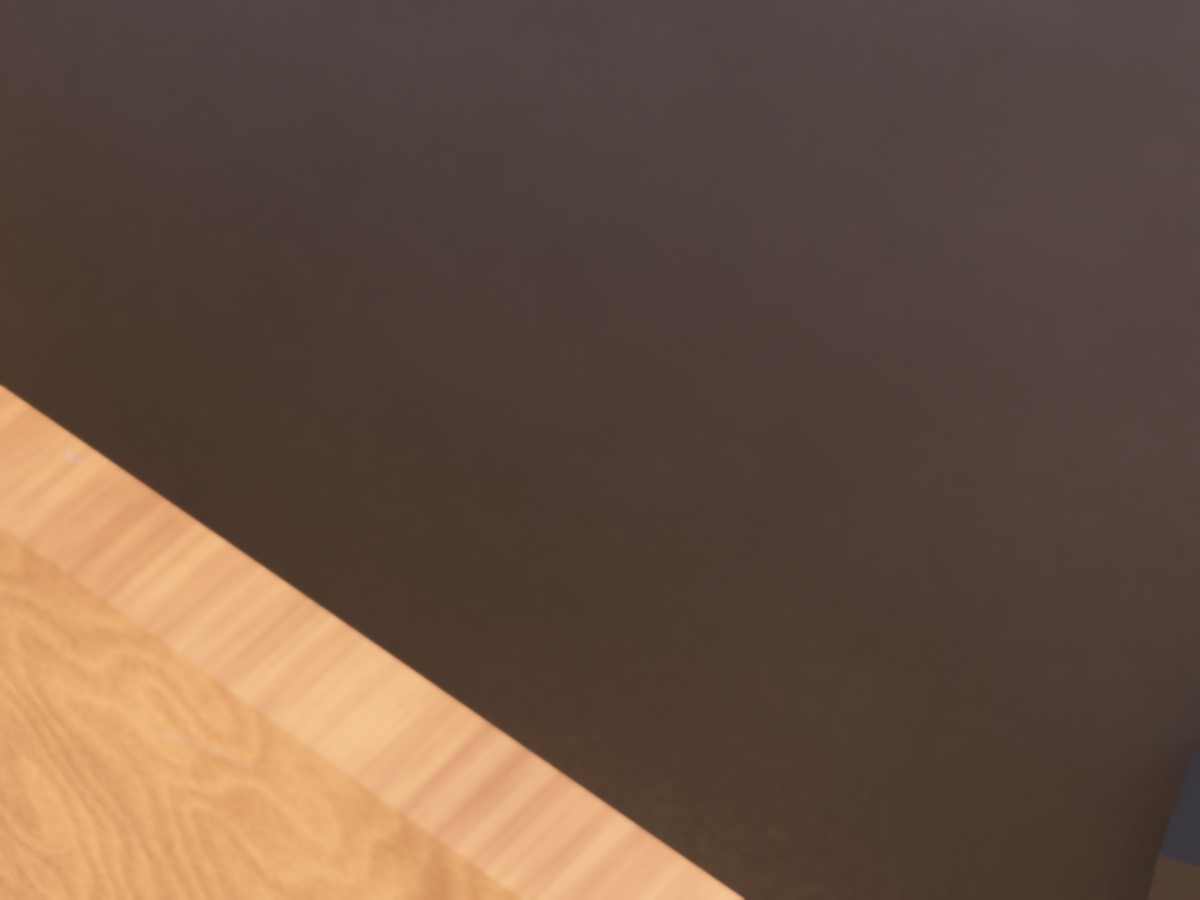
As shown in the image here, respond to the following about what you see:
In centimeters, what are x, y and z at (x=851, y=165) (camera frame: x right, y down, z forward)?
(4.1, -4.6, 52.8)

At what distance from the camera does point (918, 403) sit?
0.565m

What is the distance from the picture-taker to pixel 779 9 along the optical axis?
50.9 cm

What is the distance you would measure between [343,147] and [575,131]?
4.8cm

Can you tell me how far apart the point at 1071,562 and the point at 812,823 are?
0.116 m

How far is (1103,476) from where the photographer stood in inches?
22.05

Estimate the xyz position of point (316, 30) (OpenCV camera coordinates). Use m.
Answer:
(-0.048, -0.071, 0.554)

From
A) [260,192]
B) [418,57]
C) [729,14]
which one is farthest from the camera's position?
[260,192]

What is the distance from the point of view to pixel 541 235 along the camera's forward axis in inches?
22.44

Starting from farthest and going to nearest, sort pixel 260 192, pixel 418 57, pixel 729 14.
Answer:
pixel 260 192
pixel 418 57
pixel 729 14

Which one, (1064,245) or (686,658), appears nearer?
(1064,245)

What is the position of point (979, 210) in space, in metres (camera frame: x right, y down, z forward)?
(0.061, -0.039, 0.525)

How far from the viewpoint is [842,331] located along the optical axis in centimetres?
55.8

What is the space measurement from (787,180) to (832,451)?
0.214ft

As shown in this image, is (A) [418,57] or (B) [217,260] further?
(B) [217,260]

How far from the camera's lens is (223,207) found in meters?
0.598

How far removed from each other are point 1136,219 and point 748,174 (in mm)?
66

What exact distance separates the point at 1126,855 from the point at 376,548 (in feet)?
0.530

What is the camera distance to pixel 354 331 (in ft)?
2.002

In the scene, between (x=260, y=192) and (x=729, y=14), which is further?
(x=260, y=192)

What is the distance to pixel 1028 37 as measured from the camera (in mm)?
494

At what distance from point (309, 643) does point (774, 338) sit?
0.118 metres

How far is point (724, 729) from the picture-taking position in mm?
659
